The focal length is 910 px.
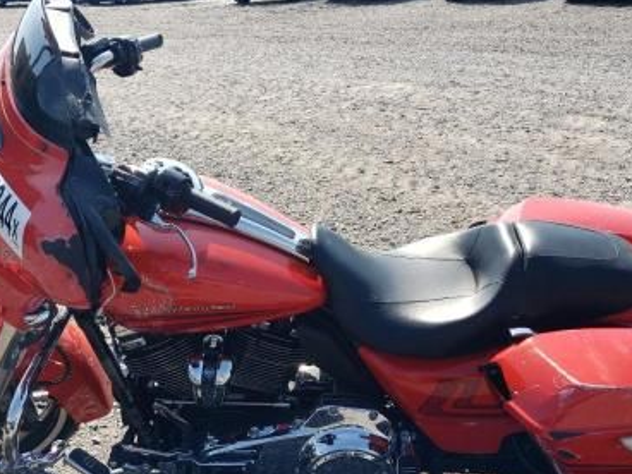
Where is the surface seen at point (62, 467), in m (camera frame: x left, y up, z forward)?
(0.97, -0.89, 3.47)

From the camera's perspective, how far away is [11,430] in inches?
108

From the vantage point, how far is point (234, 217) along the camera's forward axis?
8.10ft

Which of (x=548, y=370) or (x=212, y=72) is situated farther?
(x=212, y=72)

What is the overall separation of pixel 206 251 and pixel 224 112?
627cm

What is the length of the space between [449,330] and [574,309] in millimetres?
374

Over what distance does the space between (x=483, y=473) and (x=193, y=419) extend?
0.93 metres

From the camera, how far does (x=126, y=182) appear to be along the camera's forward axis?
97.4 inches

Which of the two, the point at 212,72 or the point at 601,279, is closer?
the point at 601,279

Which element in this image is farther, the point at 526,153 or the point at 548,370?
the point at 526,153

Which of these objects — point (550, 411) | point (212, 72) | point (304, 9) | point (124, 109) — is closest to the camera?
point (550, 411)

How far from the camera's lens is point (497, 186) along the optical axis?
6167 mm

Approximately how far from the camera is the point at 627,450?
7.73ft

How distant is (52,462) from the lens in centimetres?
289

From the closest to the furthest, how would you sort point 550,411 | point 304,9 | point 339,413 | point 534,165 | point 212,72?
1. point 550,411
2. point 339,413
3. point 534,165
4. point 212,72
5. point 304,9

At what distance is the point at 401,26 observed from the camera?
14.1m

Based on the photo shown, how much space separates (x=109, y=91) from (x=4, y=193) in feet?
25.6

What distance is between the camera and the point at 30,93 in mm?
2402

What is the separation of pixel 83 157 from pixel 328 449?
111cm

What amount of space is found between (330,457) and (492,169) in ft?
13.8

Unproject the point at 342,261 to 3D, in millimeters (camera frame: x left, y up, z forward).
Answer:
(-82, -76, 2756)

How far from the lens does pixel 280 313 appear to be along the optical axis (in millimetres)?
2650

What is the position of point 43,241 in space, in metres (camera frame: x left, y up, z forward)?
(0.71, -0.01, 2.37)
